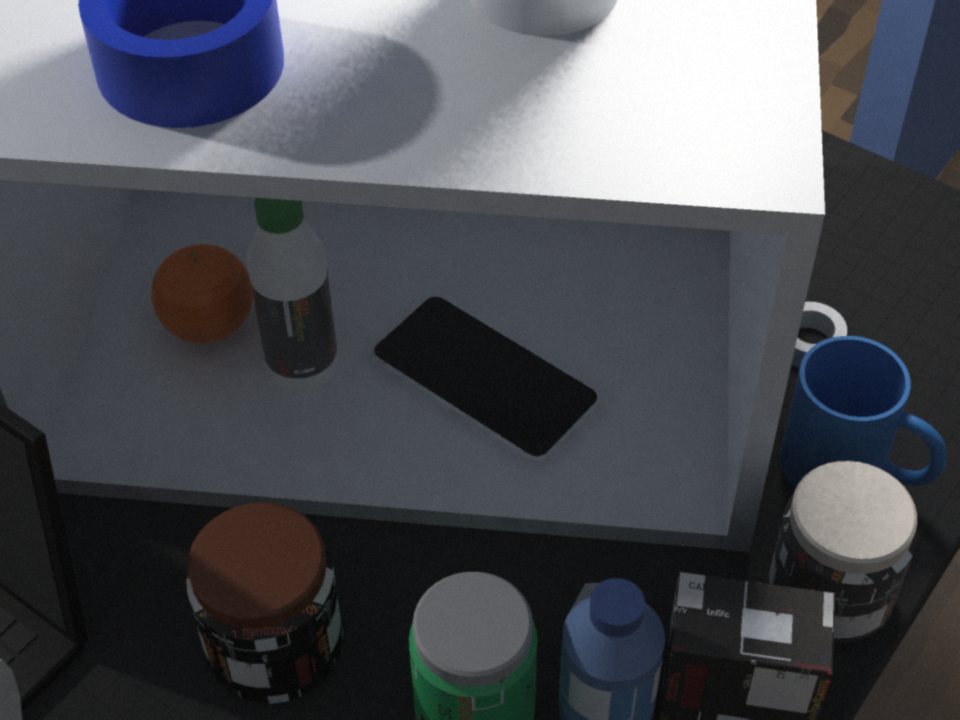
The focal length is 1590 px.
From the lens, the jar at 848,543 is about 92.9 cm away.
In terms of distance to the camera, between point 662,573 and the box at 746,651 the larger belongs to point 662,573.
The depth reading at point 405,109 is 85.0 cm.
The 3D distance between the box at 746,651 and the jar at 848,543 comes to 9.5 cm.
